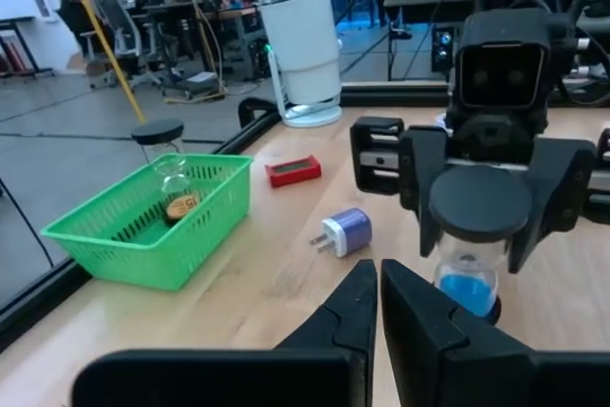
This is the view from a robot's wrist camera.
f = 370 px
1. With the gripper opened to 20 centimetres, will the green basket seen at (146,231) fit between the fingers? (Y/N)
Y
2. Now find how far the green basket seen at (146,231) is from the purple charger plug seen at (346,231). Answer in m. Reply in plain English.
The green basket seen at (146,231) lies at a distance from the purple charger plug seen at (346,231) of about 0.210 metres.
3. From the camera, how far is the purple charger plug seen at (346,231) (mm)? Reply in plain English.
Relative to the camera, the purple charger plug seen at (346,231) sits at a depth of 299 millimetres.
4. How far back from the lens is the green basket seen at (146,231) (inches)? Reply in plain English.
The z-distance from the camera to the green basket seen at (146,231) is 14.4 inches.
